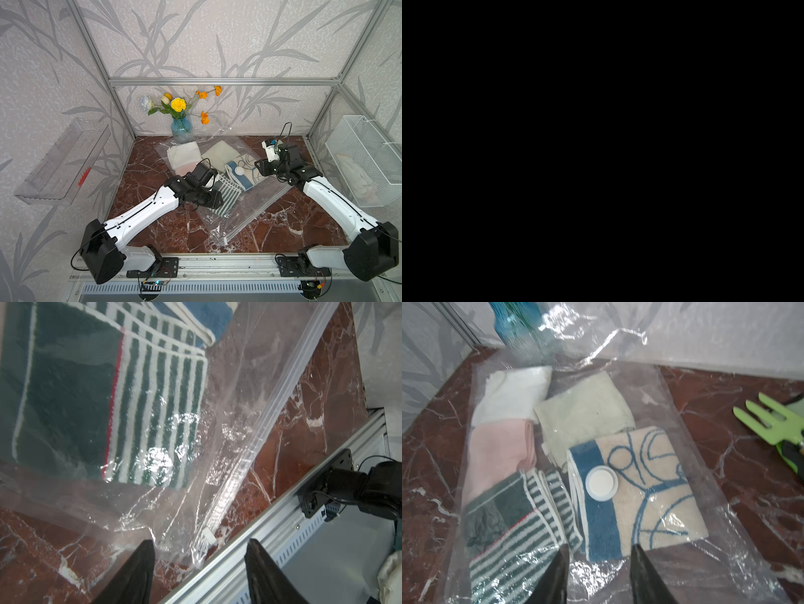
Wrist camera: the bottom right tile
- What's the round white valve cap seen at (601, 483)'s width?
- About 5.7 centimeters.
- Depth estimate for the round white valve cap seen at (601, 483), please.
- About 28.9 centimeters.
